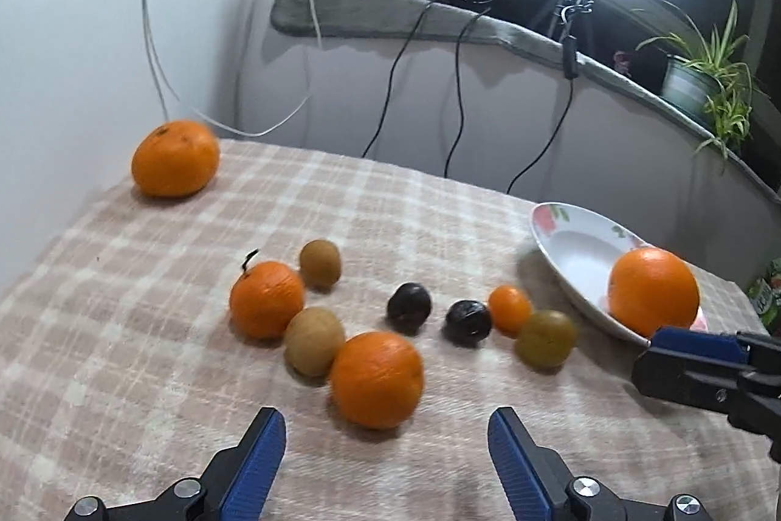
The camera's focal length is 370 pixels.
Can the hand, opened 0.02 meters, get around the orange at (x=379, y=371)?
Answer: nope
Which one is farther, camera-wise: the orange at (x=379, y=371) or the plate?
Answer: the plate
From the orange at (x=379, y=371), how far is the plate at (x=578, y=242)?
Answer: around 0.248 meters
